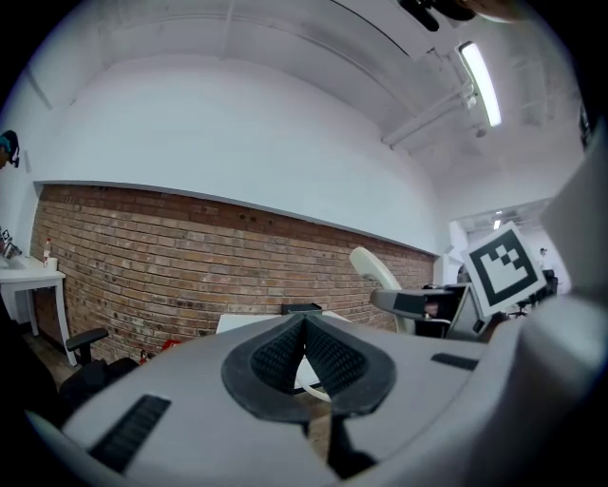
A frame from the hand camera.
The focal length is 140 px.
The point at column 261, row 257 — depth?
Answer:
0.91 meters.
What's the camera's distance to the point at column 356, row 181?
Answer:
1.17 meters.
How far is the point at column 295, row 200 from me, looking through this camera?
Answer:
0.90 meters.
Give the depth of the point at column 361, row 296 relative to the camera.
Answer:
1.24 meters.
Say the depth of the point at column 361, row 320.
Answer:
1.22 meters.
